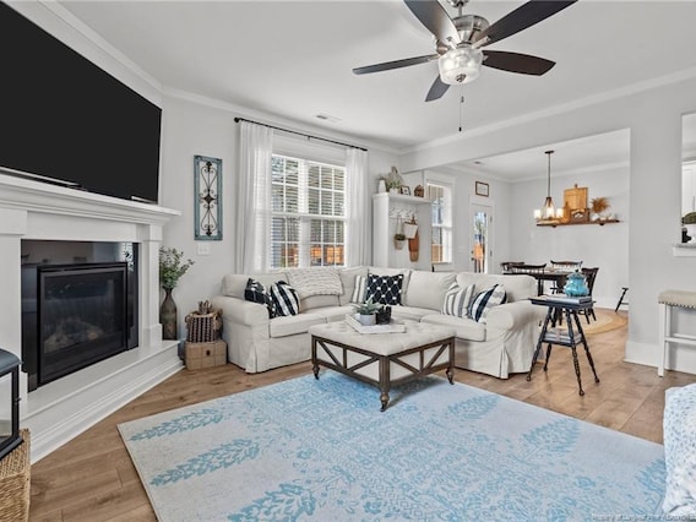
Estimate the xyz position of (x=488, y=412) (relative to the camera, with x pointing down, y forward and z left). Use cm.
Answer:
(101, 259, -94)

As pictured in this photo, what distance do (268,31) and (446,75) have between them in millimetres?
1353

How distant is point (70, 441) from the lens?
83.6 inches

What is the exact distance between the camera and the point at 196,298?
3904 mm

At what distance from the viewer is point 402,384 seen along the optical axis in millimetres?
2784

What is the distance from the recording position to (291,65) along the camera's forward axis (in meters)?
3.22

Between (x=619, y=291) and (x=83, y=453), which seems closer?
(x=83, y=453)

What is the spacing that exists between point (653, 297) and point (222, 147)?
4.54m

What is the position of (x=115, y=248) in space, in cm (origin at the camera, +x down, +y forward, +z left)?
(-11, 308, 195)

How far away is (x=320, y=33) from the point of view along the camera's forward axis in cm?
277

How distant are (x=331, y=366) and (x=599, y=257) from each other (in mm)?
6758

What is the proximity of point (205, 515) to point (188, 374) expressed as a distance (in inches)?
77.1

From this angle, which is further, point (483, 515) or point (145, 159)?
point (145, 159)

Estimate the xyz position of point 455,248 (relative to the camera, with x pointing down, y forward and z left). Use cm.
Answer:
(-24, 706, -195)

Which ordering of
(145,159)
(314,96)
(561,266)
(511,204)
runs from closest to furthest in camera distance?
(145,159) → (314,96) → (561,266) → (511,204)

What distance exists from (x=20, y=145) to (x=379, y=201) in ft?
13.8

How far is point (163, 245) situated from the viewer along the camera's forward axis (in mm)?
3653

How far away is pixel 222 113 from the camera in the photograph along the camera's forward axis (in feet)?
13.3

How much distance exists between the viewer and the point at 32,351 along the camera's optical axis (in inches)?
91.1

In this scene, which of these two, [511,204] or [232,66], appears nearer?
[232,66]

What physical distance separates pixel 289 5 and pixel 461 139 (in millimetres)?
3342

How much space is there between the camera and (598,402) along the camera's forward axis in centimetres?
281

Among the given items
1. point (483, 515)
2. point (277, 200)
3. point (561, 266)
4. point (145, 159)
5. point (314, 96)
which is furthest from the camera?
point (561, 266)
